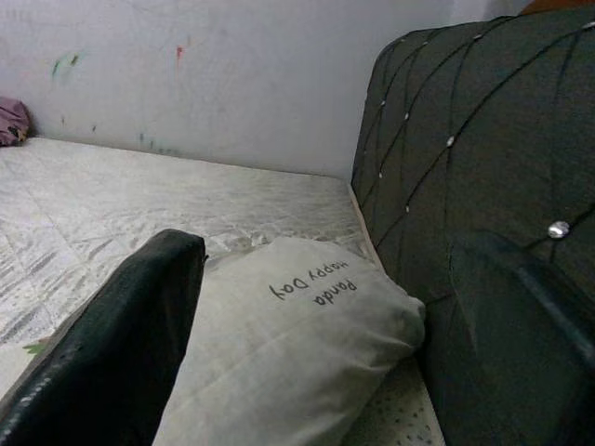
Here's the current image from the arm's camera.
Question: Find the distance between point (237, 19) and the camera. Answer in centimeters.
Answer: ~129.0 cm.

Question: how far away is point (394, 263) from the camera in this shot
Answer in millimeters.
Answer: ~812 mm.

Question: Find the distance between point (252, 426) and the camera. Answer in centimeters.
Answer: ~34.7 cm.

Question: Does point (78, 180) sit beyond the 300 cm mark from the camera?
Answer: No.

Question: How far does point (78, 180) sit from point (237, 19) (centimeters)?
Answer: ~74.2 cm.

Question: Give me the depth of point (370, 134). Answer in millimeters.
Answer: ~1213 mm.

